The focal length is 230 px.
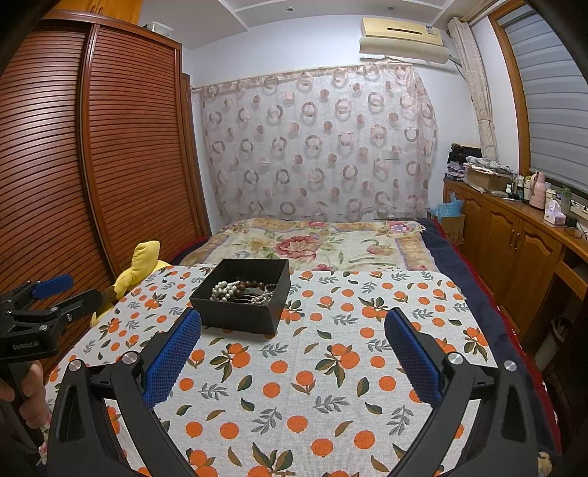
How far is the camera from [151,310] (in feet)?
1.203

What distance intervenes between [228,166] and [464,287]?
2239 mm

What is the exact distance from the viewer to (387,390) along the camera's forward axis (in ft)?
0.661

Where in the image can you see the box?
(243,300)

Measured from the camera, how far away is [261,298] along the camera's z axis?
1.154 ft

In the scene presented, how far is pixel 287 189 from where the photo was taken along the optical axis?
2188 mm

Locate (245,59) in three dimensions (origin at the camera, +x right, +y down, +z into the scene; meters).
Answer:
(-0.483, -1.927, 1.677)

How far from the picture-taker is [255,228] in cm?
148.2

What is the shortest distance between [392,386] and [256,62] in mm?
2542

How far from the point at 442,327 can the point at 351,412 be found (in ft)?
0.618

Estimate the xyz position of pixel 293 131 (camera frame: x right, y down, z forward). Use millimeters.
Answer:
(1, -1099, 1938)

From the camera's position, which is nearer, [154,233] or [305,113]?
[154,233]

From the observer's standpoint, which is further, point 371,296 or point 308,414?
point 371,296

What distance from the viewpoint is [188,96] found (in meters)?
1.741

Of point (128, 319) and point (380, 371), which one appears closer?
point (380, 371)

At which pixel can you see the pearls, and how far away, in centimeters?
(224, 290), 35.1 centimeters

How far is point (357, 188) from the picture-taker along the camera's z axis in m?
2.061

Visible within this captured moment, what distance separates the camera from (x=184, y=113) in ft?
3.767

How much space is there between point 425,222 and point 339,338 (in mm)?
1400
